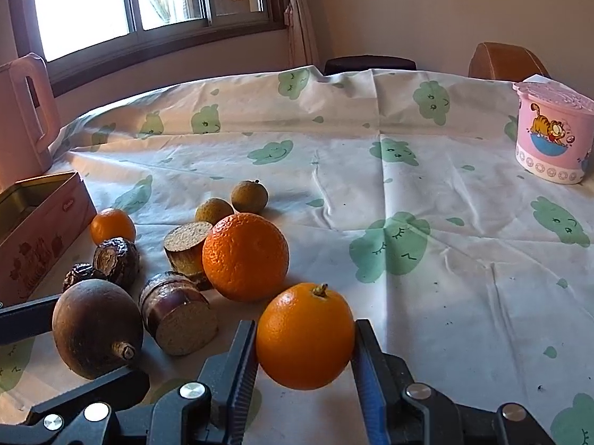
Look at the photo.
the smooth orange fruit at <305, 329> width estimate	33 mm
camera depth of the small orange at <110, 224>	206 mm
